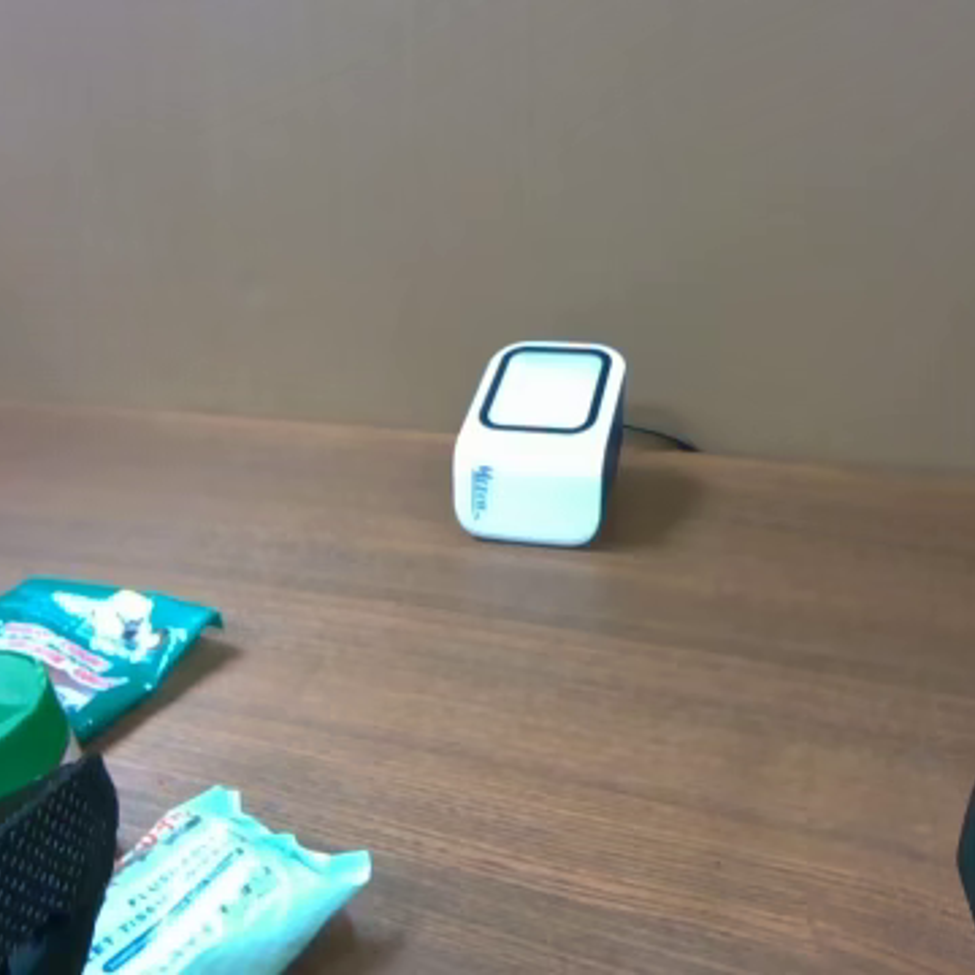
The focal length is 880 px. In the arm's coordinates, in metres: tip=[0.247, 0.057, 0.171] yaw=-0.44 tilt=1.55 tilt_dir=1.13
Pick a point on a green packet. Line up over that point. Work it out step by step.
Green packet: at (109, 635)
Spot straight below the gripper: below the picture
Gap right in the picture ≈ -0.216 m
Gap up in the picture ≈ 0.280 m
Picture right, in the arm's axes = (cos(yaw), sin(yaw)) = (cos(-0.44), sin(-0.44)) = (0.905, -0.426)
Picture up, in the arm's axes = (-sin(yaw), cos(yaw)) = (0.426, 0.905)
Move = gap right * picture right + gap up * picture up = -0.216 * (0.905, -0.426) + 0.280 * (0.426, 0.905) = (-0.076, 0.345) m
Target = tip + move = (0.247, 0.057) + (-0.076, 0.345) = (0.171, 0.402) m
Length of the move = sqrt((-0.076)^2 + 0.345^2) = 0.353 m
Already lined up (within 0.02 m)? 0.353 >= 0.02, so no
